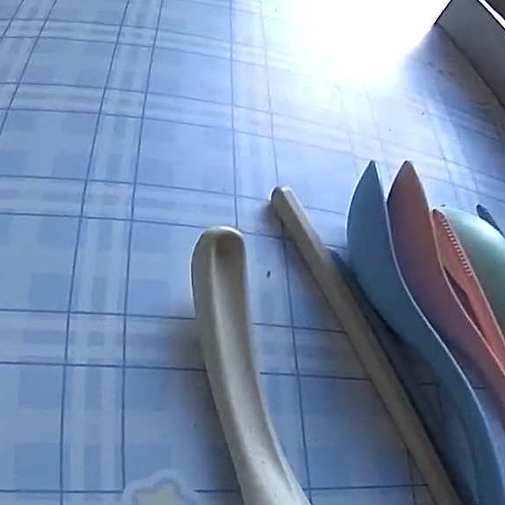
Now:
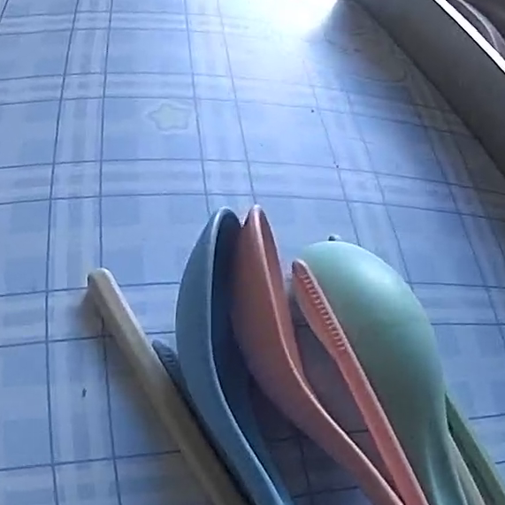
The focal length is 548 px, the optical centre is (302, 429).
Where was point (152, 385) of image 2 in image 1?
[328, 279]
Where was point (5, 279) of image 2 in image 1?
[200, 179]
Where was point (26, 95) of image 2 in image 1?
[202, 50]
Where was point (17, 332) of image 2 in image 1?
[212, 219]
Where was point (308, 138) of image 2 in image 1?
[422, 133]
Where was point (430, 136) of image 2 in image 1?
out of view
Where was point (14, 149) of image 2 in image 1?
[197, 87]
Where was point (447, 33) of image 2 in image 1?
out of view
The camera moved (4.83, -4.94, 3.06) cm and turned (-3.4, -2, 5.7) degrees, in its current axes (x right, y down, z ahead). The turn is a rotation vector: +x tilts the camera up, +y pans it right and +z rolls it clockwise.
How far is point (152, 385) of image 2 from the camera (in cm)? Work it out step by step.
Match in image 1: (328, 279)
Lens distortion: small
Corrected for the turn = (328, 279) rotated by (3.4, 2, -5.7) degrees = (331, 240)
Disparity in x = 331 - 152 = 179 px
Pixels from centre = 331 - 302 = 29 px
Depth = (focal length * move right - pixels from centre * move ahead) / disparity = (548 * 4.83 - 29 * 3.06) / 179 = (2646.84 - 88.74) / 179 = 2558.1 / 179 = 14.3 cm
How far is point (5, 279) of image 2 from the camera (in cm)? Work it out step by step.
Match in image 1: (200, 179)
Lens distortion: too large to triangulate
Depth: about 13.9 cm
